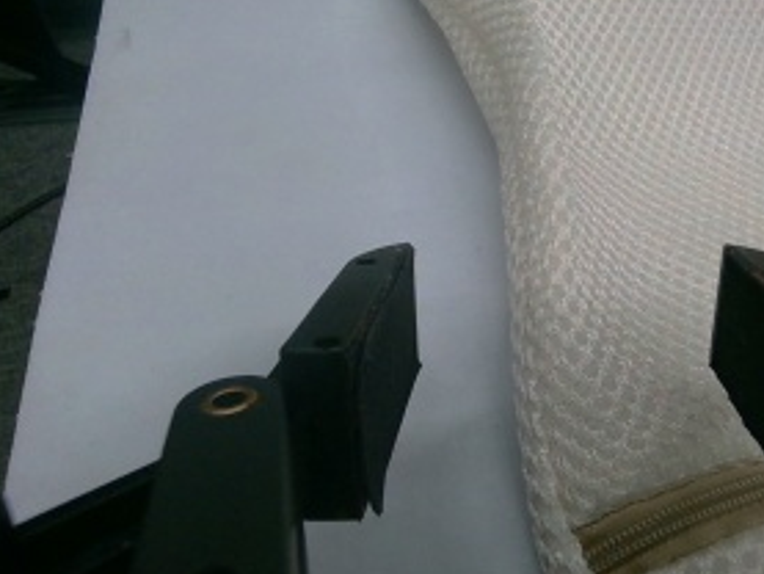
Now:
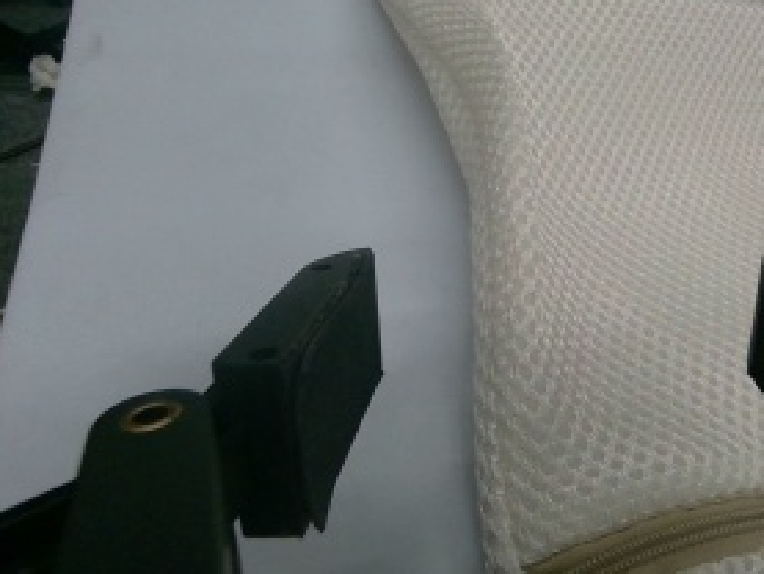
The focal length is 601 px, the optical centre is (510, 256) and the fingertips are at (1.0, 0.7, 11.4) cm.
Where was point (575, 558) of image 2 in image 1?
[629, 518]
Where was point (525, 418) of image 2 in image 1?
[566, 371]
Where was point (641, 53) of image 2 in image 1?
out of view
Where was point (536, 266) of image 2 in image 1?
[571, 213]
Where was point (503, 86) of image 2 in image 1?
[527, 35]
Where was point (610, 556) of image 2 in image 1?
[668, 514]
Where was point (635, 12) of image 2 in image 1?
out of view
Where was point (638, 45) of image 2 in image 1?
out of view
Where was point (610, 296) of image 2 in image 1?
[655, 245]
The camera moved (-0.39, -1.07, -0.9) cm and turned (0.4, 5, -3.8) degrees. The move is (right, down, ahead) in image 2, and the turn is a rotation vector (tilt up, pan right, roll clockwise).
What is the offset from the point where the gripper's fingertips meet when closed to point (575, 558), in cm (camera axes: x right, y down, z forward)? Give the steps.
Match in image 1: (629, 518)
Lens distortion: small
Without the rotation = (629, 518) rotated by (-0.4, -5, 3.8) degrees = (558, 525)
Shift in y = 525 - 558 = -33 px
Pixels from centre = 525 - 256 = 269 px
Depth = (focal length × move down - pixels from centre × move ahead) / shift = (601 × (-1.07) - 269 × (-0.9)) / (-33) = (-643.07 - (-242.1)) / (-33) = -400.97 / (-33) = 12.2 cm
Right of the camera = (x - centre x) × depth / focal length = (575 - 510) × 12.2 / 601 = 1.3 cm
Down from the camera = (y - centre y) × depth / focal length = (558 - 256) × 12.2 / 601 = 6.1 cm
Offset = (right, down, depth) - fingertips = (1.3, 6.1, 12.2) - (1.0, 0.7, 11.4) = (0.3, 5.4, 0.8) cm
Would closing now pinch that exact spot? no
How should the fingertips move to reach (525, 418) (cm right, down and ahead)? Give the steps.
Match in image 1: (566, 371)
Lens distortion: small
Without the rotation = (566, 371) rotated by (-0.4, -5, 3.8) degrees = (506, 377)
Shift in y = 377 - 418 = -41 px
Pixels from centre = 377 - 256 = 121 px
Depth = (focal length × move down - pixels from centre × move ahead) / shift = (601 × (-1.07) - 121 × (-0.9)) / (-41) = (-643.07 - (-108.9)) / (-41) = -534.17 / (-41) = 13.0 cm
Right of the camera = (x - centre x) × depth / focal length = (525 - 510) × 13.0 / 601 = 0.3 cm
Down from the camera = (y - centre y) × depth / focal length = (418 - 256) × 13.0 / 601 = 3.5 cm
Offset = (right, down, depth) - fingertips = (0.3, 3.5, 13.0) - (1.0, 0.7, 11.4) = (-0.7, 2.8, 1.6) cm
Would closing now pinch that exact spot? no
